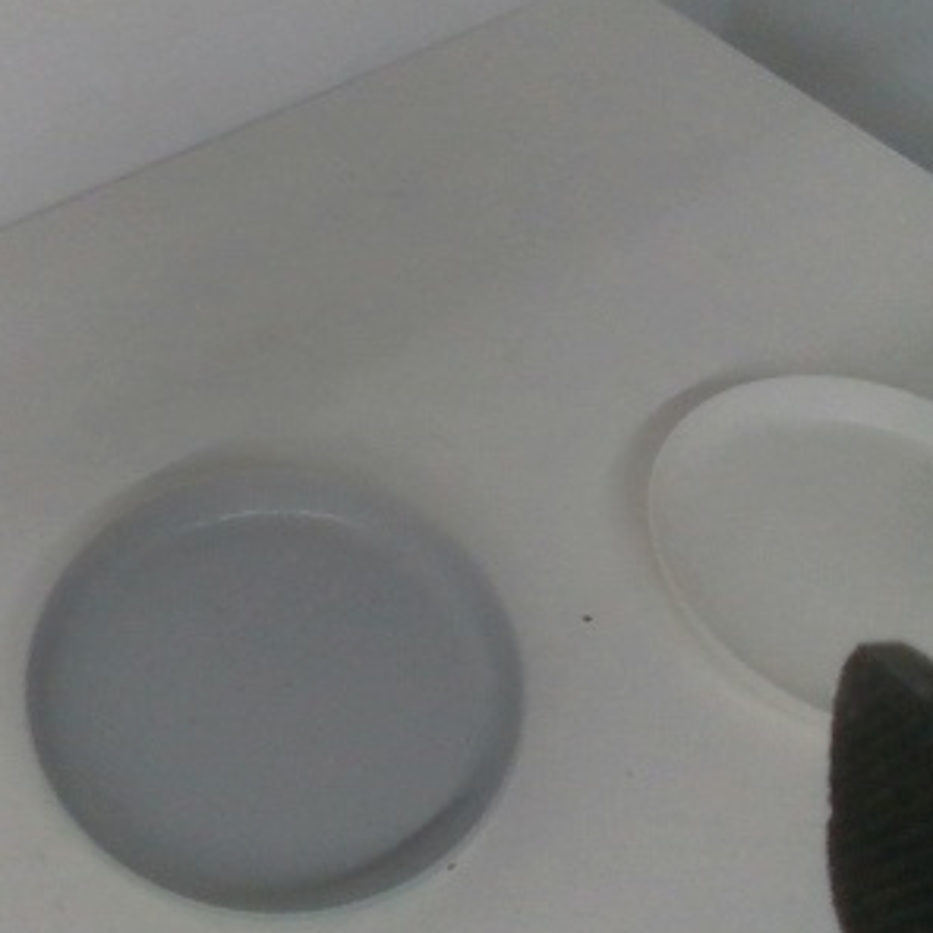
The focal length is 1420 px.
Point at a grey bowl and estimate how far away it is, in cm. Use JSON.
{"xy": [272, 704], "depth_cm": 54.9}
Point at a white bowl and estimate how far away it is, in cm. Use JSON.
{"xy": [865, 537], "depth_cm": 61.7}
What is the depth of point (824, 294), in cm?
72.5
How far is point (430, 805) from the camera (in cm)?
52.0
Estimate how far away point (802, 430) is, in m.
0.656
